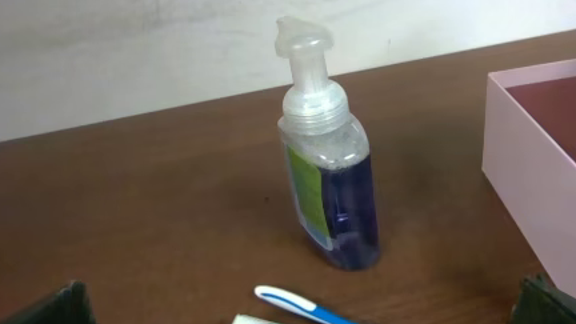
How far back from the lens is the spot at (171, 112)? No need to be exact.
Answer: Close to 63 centimetres.
Need depth of the spot at (60, 2) from the camera. No need to be exact.
Answer: Maybe 55 centimetres.
Say the depth of the spot at (404, 127). No need to be exact.
Answer: It's roughly 47 centimetres from the lens.
What's the camera depth reading for the spot at (527, 58)? No need to be exact.
Answer: That's 55 centimetres.
How far is the spot at (200, 42) beyond the spot at (442, 219) as seen from the camera? No need to be exact.
Answer: Looks like 25 centimetres.
How far apart, point to point, are the spot at (200, 42) and the spot at (171, 112)? No need to be exact.
Answer: It's about 11 centimetres.
Depth to the spot at (95, 202), please. No need to be exact.
Answer: Maybe 47 centimetres.
how far apart the spot at (60, 2) and the spot at (527, 58)
No need to be exact.
Answer: Roughly 61 centimetres in a straight line.
